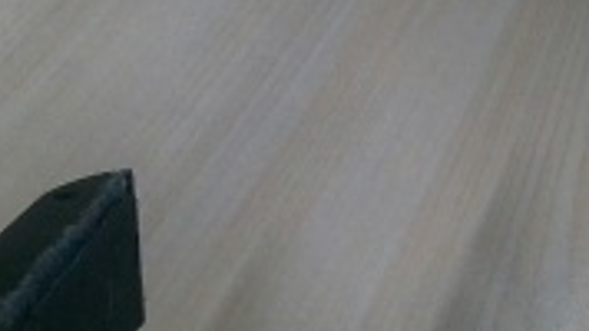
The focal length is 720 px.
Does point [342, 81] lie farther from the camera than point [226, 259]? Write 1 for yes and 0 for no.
1

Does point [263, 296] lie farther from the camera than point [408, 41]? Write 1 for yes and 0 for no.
0

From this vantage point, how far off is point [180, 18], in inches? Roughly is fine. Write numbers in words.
six inches

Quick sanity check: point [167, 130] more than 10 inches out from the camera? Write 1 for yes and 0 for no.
0

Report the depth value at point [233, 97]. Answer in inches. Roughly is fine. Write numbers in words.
six inches

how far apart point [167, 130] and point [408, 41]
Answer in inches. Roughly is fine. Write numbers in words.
two inches

